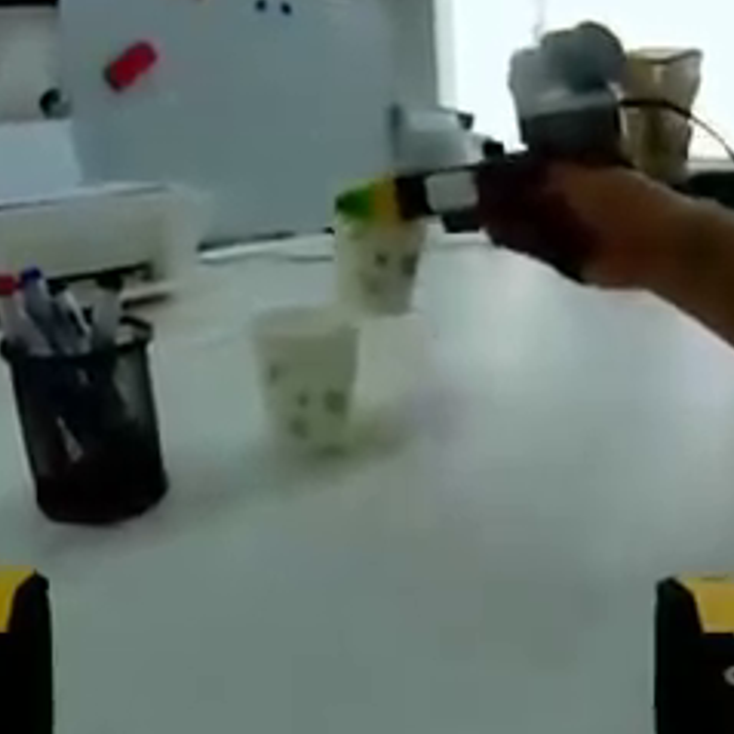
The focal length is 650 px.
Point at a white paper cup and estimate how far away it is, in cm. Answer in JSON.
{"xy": [305, 345], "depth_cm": 38.0}
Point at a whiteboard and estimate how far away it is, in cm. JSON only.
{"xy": [259, 112], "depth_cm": 141.3}
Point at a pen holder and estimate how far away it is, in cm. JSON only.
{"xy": [87, 419], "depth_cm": 31.3}
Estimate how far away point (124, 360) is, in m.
0.32
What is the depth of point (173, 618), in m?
0.25
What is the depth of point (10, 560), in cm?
28.1
